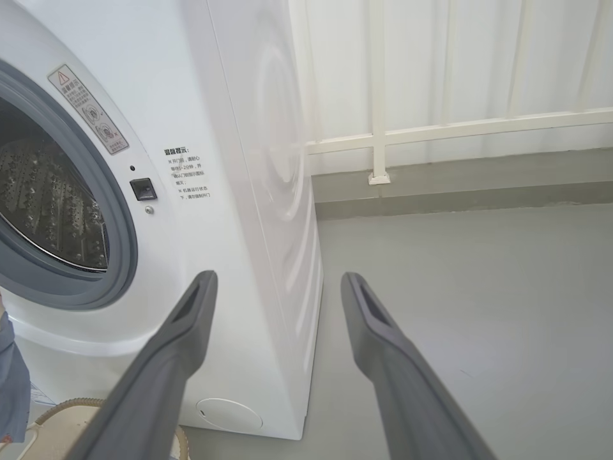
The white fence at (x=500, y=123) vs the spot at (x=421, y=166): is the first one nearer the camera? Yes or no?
yes
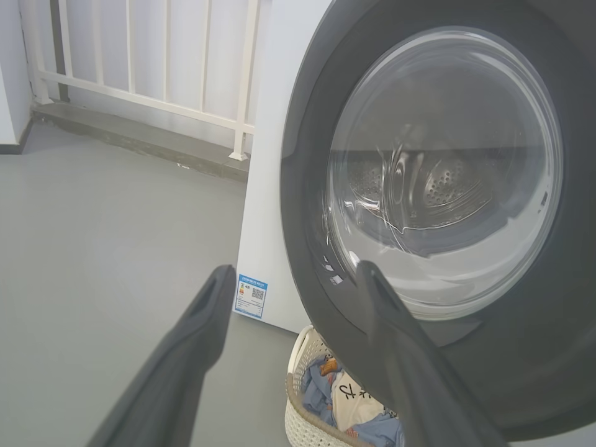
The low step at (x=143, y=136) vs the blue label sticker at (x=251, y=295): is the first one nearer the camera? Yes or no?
no
